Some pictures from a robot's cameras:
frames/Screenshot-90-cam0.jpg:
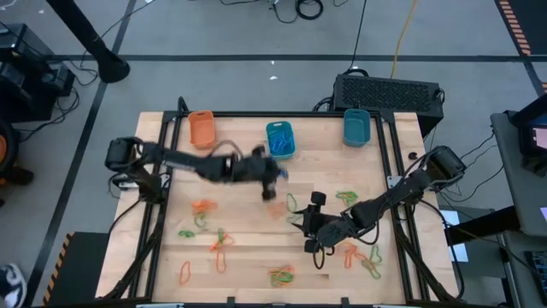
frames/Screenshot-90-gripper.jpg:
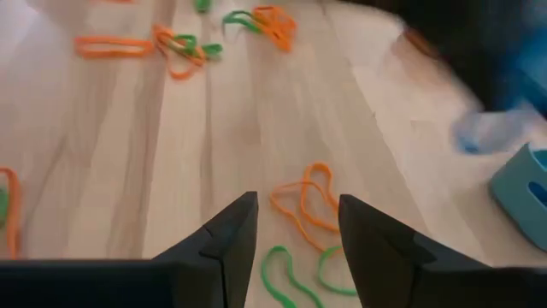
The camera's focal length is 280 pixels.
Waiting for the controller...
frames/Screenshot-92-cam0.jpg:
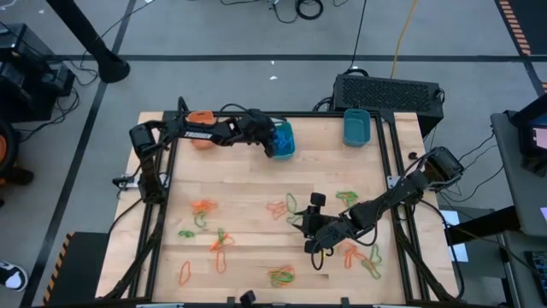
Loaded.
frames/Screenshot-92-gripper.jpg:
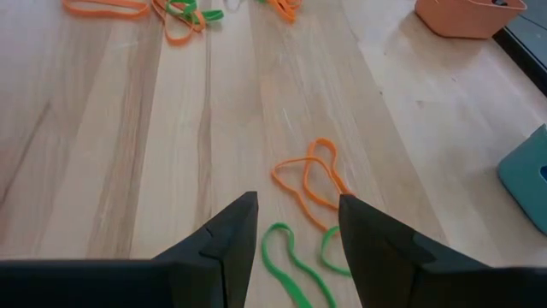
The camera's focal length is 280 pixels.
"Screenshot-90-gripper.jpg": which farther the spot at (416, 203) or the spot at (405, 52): the spot at (405, 52)
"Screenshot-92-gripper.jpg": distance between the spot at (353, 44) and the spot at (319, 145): 18.6 centimeters
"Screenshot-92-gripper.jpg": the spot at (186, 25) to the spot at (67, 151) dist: 17.9 centimeters
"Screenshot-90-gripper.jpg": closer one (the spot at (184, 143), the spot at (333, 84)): the spot at (184, 143)
